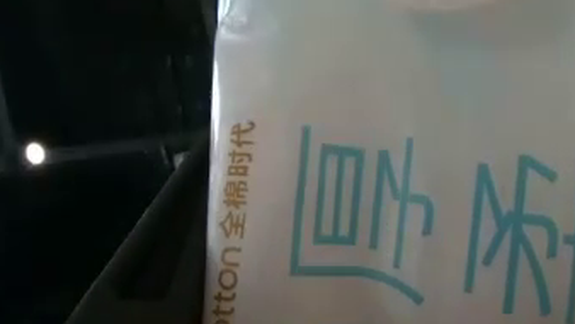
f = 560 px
How much distance separates the camera from the spot at x=443, y=74? A rough figure will do.

9 cm

Estimate the distance from the camera to the spot at x=354, y=33. A rough figure will do.

9 cm

How far would I have to move to get from the spot at x=468, y=69 to the spot at x=256, y=4 in a straight line? A rough figure will do.

4 cm

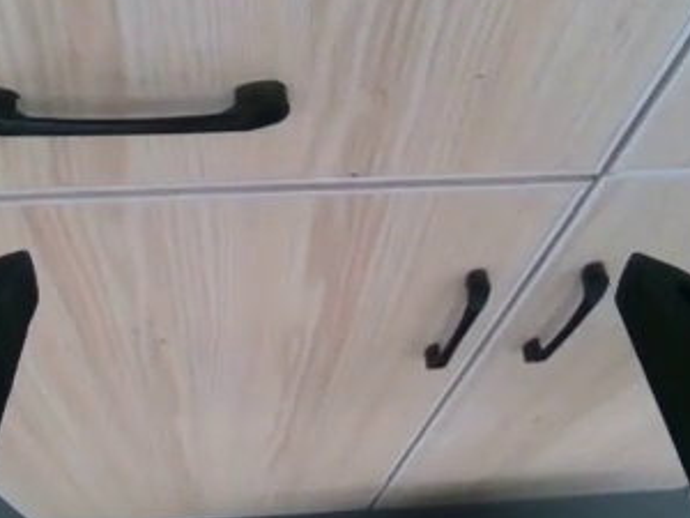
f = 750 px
How much distance separates the camera from the spot at x=626, y=109? A rough figure will do.

35 cm

Estimate the distance from the camera to the spot at x=456, y=88. A rough figure will do.

32 cm

How far would I have to move to get from the spot at x=380, y=254 to the spot at x=456, y=88 in a straight line? A rough figure will do.

13 cm

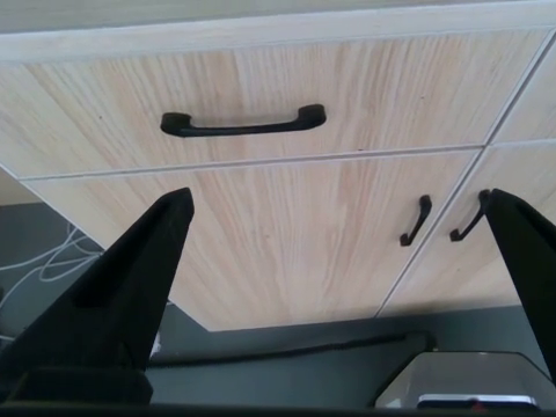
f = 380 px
How much distance separates the camera from the spot at x=216, y=185? A rough figure will do.

40 cm

Estimate the distance from the camera to the spot at x=476, y=34. A rough figure will do.

25 cm

How far would I have to move to get from the spot at x=437, y=263 to the spot at x=77, y=249 in a straight line? A rough figure will do.

96 cm

